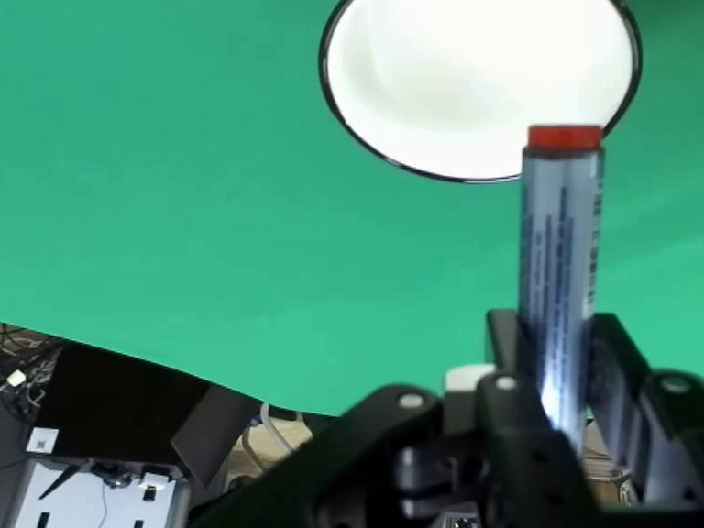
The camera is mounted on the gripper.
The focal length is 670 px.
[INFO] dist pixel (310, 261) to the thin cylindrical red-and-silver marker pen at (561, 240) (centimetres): 33
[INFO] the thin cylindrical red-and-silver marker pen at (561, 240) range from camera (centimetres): 14
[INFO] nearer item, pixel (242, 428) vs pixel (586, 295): pixel (586, 295)
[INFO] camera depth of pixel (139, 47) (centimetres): 32
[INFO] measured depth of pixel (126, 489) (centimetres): 245
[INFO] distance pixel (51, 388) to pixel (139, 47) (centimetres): 223
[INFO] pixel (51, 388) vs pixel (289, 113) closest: pixel (289, 113)
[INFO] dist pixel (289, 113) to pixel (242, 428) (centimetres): 248
